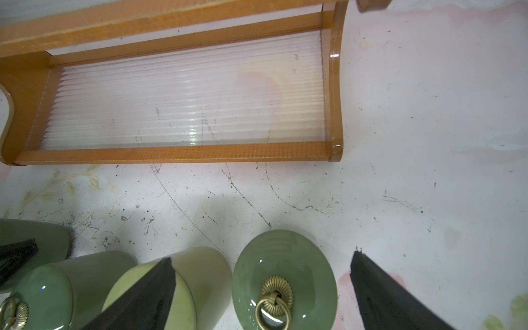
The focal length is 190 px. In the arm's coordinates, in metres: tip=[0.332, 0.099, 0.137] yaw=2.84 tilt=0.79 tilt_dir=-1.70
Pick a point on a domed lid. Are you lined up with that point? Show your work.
Domed lid: pixel (279, 259)
Where the gripper would land if lowered straight down: (273, 252)
Gap right in the picture ~ 0.005 m
Gap up in the picture ~ -0.005 m
Picture right, in the arm's axes = (cos(yaw), sin(yaw)) = (cos(2.84), sin(2.84)) = (-0.955, 0.297)
Picture up, in the arm's axes = (-sin(yaw), cos(yaw)) = (-0.297, -0.955)
Move = gap right * picture right + gap up * picture up = 0.005 * (-0.955, 0.297) + (-0.005) * (-0.297, -0.955) = (-0.003, 0.006) m
New position = tip + move = (0.332, 0.099) + (-0.003, 0.006) = (0.329, 0.105) m
Distance to move = sqrt((-0.003)**2 + 0.006**2) = 0.007 m
Lined up (within 0.02 m)? 0.007 < 0.02, so yes
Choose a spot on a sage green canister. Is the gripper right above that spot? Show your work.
Sage green canister: pixel (63, 290)
Where the gripper would land if lowered straight down: (273, 252)
Gap right in the picture ~ -0.187 m
Gap up in the picture ~ -0.034 m
Picture right, in the arm's axes = (cos(yaw), sin(yaw)) = (cos(2.84), sin(2.84)) = (-0.955, 0.297)
Picture up, in the arm's axes = (-sin(yaw), cos(yaw)) = (-0.297, -0.955)
Move = gap right * picture right + gap up * picture up = -0.187 * (-0.955, 0.297) + (-0.034) * (-0.297, -0.955) = (0.189, -0.023) m
New position = tip + move = (0.332, 0.099) + (0.189, -0.023) = (0.521, 0.076) m
Distance to move = sqrt(0.189**2 + (-0.023)**2) = 0.190 m
Lined up (within 0.02 m)? 0.190 >= 0.02, so no
